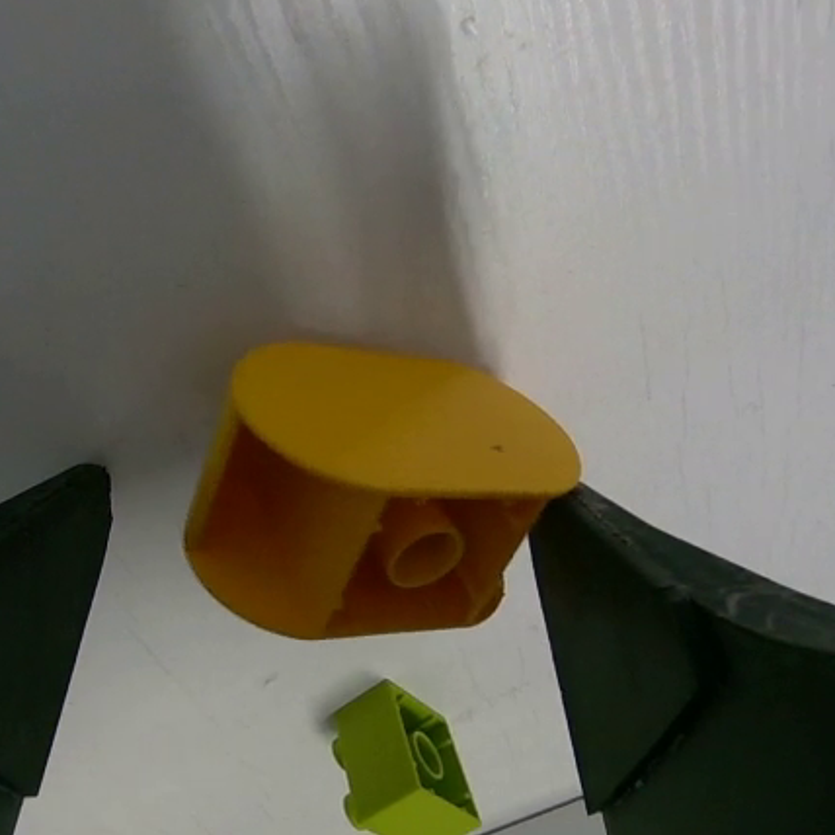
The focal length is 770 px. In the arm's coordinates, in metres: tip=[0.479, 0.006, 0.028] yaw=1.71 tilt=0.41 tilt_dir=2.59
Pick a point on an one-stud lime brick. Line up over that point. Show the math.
One-stud lime brick: pixel (393, 750)
Going straight down, the gripper lands at: (314, 483)
Error right in the image ≈ 0.017 m
Error up in the image ≈ -0.086 m
Image right, in the arm's axes = (cos(yaw), sin(yaw)) = (cos(1.71), sin(1.71)) = (-0.139, 0.990)
Image up, in the arm's axes = (-sin(yaw), cos(yaw)) = (-0.990, -0.139)
Move = error right · image right + error up · image up = 0.017 · (-0.139, 0.990) + (-0.086) · (-0.990, -0.139) = (0.083, 0.029) m
New position = tip + move = (0.479, 0.006) + (0.083, 0.029) = (0.562, 0.035) m
Distance to move = √(0.083² + 0.029²) = 0.088 m
Lined up to begin with (within 0.02 m)? 0.088 ≥ 0.02, so no
